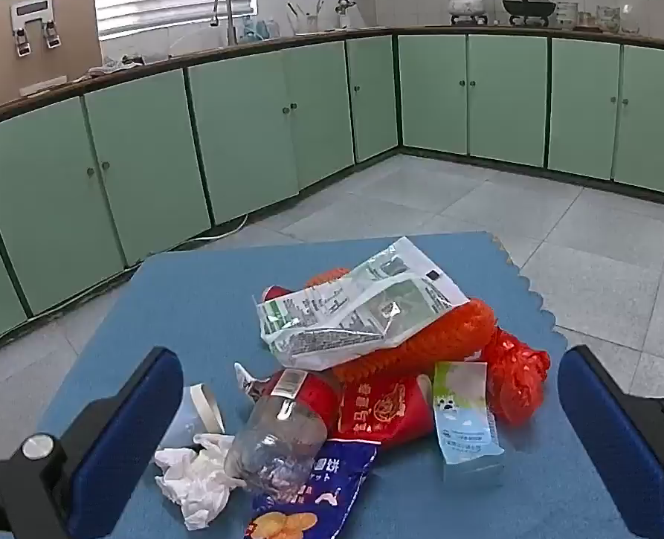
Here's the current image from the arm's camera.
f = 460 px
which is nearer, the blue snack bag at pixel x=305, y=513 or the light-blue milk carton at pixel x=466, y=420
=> The blue snack bag.
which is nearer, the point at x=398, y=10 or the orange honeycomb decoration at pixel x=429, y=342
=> The orange honeycomb decoration at pixel x=429, y=342.
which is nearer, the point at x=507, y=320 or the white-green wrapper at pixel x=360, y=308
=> The white-green wrapper at pixel x=360, y=308.
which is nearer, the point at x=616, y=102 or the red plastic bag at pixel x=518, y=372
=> The red plastic bag at pixel x=518, y=372.
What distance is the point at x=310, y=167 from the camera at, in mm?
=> 2219 mm.
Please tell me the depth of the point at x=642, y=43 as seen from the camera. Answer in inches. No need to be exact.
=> 59 in.
